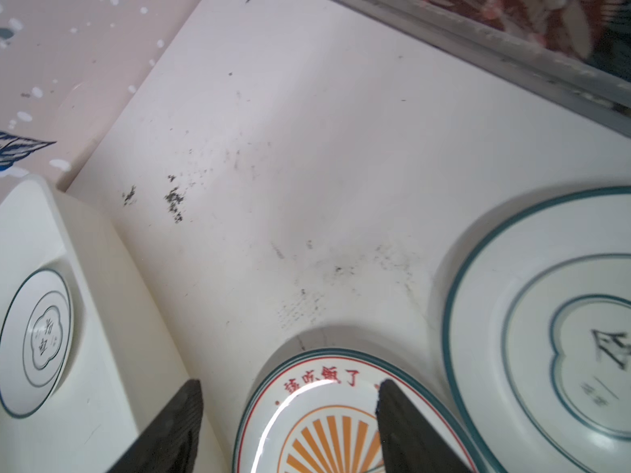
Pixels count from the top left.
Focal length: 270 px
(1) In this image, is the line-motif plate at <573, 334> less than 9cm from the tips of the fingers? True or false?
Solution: False.
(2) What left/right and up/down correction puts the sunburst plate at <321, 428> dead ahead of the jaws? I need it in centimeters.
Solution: Right: 2.6cm and down: 12.4cm.
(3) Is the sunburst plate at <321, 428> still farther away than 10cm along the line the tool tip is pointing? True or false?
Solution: False.
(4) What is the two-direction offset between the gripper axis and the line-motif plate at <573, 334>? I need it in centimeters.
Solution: Right: 17.1cm and down: 3.3cm.
